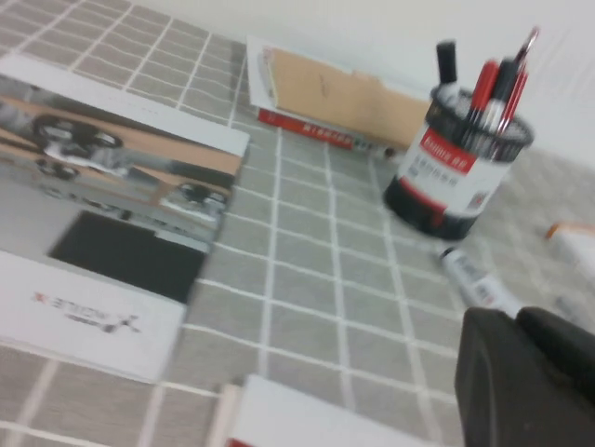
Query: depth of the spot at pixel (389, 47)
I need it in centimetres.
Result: 73.7
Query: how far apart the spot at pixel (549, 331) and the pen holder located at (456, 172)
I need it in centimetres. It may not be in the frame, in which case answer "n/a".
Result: 36.2
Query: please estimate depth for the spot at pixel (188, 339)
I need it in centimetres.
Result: 29.2
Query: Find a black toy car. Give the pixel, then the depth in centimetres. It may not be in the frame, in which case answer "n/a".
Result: n/a
